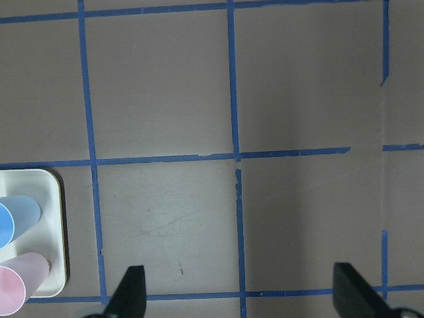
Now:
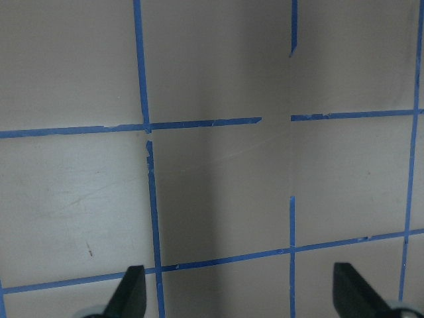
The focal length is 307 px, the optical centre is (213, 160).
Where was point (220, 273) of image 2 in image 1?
[305, 305]
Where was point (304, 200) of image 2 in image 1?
[398, 235]
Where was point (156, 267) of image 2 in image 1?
[241, 292]
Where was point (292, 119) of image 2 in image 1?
[384, 149]
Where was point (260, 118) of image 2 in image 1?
[349, 148]
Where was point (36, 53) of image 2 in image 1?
[147, 93]
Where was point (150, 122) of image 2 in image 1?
[240, 151]
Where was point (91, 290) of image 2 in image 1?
[180, 307]
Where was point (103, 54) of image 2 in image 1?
[200, 92]
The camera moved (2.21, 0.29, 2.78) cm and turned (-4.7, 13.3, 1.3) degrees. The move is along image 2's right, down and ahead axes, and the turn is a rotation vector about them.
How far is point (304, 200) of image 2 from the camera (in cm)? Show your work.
Same point in image 1: (398, 235)
Lens distortion: small
Corrected for the turn = (398, 235) rotated by (4.7, -13.3, -1.3) degrees = (311, 200)
Disparity in x = 311 - 304 = 7 px, too small to triangulate
Depth ≈ 54.7 cm
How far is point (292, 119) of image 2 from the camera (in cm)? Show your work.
Same point in image 1: (384, 149)
Lens distortion: small
Corrected for the turn = (384, 149) rotated by (4.7, -13.3, -1.3) degrees = (300, 123)
Disparity in x = 300 - 292 = 8 px, too small to triangulate
Depth ≈ 51.7 cm
